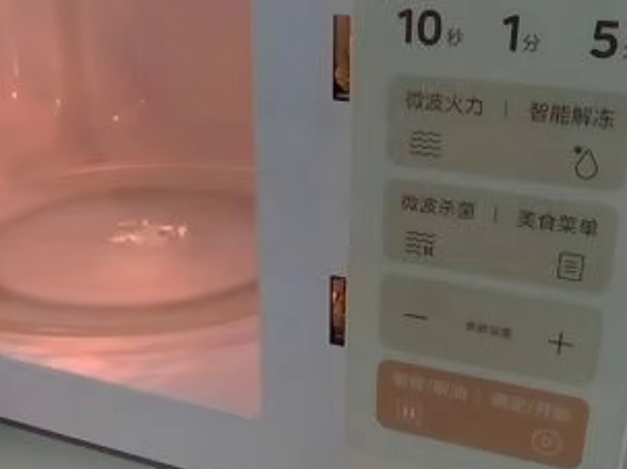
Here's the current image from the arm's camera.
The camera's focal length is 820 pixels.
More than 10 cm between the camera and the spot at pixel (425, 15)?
yes
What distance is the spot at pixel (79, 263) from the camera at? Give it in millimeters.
417 mm
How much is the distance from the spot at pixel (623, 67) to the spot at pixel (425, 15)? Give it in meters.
0.047 m
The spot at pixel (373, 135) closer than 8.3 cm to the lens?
no
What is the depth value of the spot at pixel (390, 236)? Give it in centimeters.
21.5 cm
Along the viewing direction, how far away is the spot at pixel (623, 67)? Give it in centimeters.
17.9 cm
